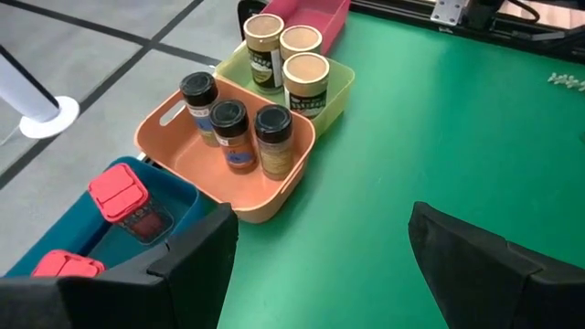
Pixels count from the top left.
Between the blue tray @ (82, 234) and the red-topped box @ (61, 263), what's the distance?
A: 0.022 m
B: 0.075 m
C: 0.041 m
Answer: B
Ranking the red-topped box @ (61, 263) and the orange tray @ (169, 142) by distance from the camera, which comes out farther?
A: the red-topped box
B: the orange tray
Answer: B
What would the pink-lidded box @ (131, 209) measure tip to tip?
A: 0.100 m
B: 0.057 m
Answer: A
